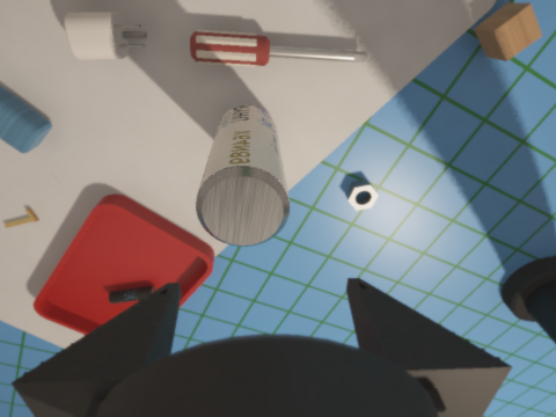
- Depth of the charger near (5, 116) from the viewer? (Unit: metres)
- about 0.25 metres
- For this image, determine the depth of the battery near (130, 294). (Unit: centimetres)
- about 37 centimetres
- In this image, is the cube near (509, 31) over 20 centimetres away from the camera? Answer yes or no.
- yes
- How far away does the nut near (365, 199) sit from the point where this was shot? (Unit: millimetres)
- about 340 millimetres
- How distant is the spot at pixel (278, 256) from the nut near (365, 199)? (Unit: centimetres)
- about 11 centimetres
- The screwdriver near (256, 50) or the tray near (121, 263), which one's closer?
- the screwdriver
